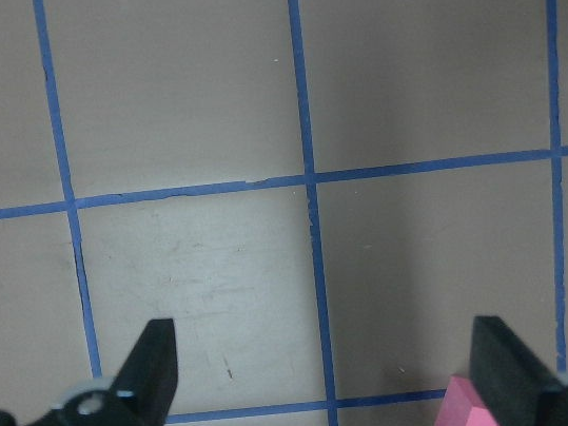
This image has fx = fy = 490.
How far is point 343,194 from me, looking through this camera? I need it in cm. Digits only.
48.2
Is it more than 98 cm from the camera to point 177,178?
Nope.
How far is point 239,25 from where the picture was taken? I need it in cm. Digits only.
45.9
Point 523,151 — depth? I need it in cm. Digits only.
47.3
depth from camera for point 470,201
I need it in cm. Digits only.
48.1
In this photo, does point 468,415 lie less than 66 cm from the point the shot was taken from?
Yep.
